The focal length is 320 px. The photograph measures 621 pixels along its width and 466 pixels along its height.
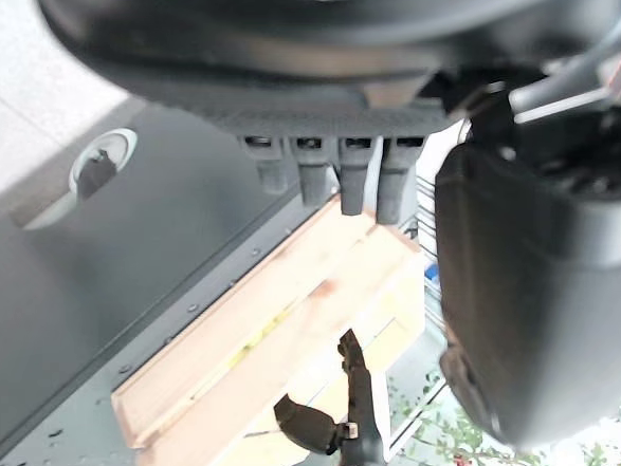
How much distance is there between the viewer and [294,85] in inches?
2.43

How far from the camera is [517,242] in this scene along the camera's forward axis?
0.06 m

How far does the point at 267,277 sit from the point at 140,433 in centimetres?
19.4

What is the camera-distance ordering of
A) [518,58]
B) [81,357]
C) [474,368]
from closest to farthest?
1. [518,58]
2. [474,368]
3. [81,357]

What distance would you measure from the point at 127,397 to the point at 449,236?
1.302ft

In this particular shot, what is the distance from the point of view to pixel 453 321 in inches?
3.54

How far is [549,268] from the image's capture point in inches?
2.26

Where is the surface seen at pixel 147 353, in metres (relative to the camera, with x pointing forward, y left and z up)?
(0.361, 0.175, -0.130)

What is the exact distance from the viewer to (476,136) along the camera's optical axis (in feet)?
0.21

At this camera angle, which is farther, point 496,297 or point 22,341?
point 22,341

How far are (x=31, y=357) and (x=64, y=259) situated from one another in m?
0.12

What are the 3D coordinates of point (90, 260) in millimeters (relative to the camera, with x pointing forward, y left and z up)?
(412, 265, -33)

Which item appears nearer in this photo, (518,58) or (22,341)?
(518,58)

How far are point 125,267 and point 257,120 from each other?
376 millimetres

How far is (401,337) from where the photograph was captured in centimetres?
67.5

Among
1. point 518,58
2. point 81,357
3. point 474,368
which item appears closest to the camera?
point 518,58

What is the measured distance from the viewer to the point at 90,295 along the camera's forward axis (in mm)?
384

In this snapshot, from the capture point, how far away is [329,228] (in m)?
0.38

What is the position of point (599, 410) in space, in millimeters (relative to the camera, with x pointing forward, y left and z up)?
(80, -75, -46)

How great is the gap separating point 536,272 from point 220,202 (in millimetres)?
369

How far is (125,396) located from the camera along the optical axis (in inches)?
14.00

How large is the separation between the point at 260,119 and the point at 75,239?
0.47 metres

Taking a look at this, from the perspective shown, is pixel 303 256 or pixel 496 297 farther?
pixel 303 256
